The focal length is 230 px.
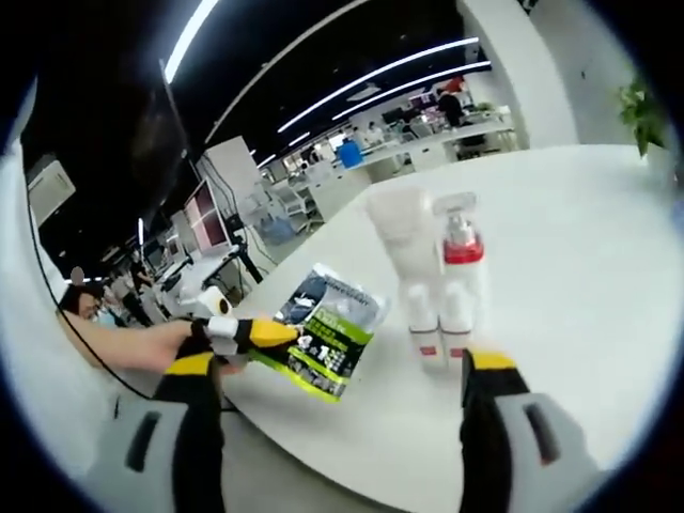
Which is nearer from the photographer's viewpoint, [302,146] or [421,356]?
[421,356]

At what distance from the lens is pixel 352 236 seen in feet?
2.205

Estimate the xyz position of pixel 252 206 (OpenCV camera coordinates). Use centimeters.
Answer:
(-169.9, -93.8, 406.2)

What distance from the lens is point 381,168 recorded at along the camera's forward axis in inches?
129.65

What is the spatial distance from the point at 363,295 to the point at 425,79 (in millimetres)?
6164

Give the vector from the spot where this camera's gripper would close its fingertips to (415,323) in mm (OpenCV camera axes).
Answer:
(51, 2, 47)

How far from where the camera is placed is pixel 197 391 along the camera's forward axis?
6.2 cm

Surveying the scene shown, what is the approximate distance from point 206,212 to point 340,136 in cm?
544.6

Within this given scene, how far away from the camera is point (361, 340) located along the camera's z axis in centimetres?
23.2

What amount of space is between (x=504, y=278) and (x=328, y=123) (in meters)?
6.046

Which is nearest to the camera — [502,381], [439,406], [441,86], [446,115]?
[502,381]

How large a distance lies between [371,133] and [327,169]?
9.136ft

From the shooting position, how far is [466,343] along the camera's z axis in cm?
15.7

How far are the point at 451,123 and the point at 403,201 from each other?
412.7 cm

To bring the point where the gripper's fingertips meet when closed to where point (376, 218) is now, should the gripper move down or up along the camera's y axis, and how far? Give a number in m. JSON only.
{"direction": "up", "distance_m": 0.089}

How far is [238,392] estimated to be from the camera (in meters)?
0.296

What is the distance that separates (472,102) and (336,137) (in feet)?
12.096

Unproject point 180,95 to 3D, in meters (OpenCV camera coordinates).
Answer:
(-2.130, -2.122, 1.811)

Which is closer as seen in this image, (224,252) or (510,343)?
(510,343)

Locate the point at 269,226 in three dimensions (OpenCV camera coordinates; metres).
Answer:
(-1.186, -0.489, 3.635)

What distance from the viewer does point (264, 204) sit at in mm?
3868

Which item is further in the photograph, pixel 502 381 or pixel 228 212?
pixel 228 212

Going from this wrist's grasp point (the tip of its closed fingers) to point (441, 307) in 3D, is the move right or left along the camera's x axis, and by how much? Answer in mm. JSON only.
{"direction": "right", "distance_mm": 68}

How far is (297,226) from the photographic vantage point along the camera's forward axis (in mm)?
3685

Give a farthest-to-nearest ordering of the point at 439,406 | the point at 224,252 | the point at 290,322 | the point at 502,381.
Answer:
the point at 224,252
the point at 290,322
the point at 439,406
the point at 502,381

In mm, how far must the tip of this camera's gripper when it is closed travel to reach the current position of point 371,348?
173

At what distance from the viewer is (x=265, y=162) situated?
17.004 feet
